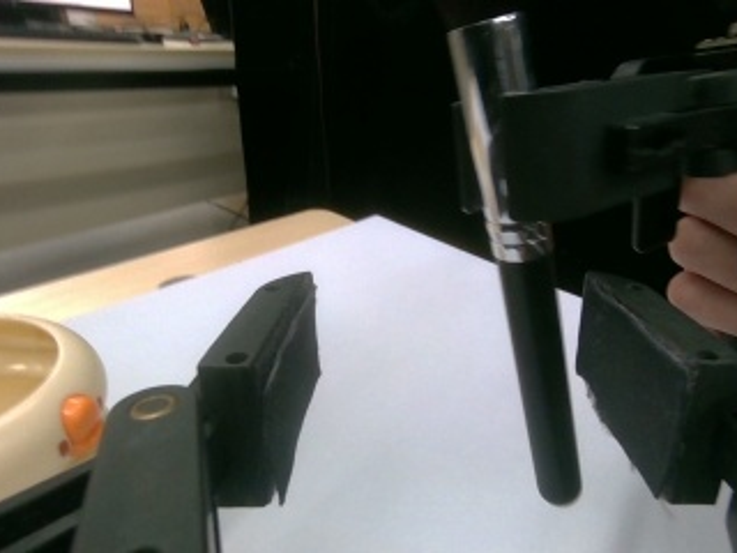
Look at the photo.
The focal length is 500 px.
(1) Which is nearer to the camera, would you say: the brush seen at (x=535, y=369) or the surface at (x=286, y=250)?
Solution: brush seen at (x=535, y=369)
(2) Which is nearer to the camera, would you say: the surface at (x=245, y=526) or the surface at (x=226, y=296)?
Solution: surface at (x=245, y=526)
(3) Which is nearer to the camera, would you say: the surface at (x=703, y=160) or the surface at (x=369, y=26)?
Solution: surface at (x=703, y=160)
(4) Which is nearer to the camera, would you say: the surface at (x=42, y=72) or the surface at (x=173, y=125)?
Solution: surface at (x=42, y=72)
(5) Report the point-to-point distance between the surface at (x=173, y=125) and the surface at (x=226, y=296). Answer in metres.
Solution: 1.349
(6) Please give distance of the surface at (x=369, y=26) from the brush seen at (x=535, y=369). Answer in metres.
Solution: 1.265
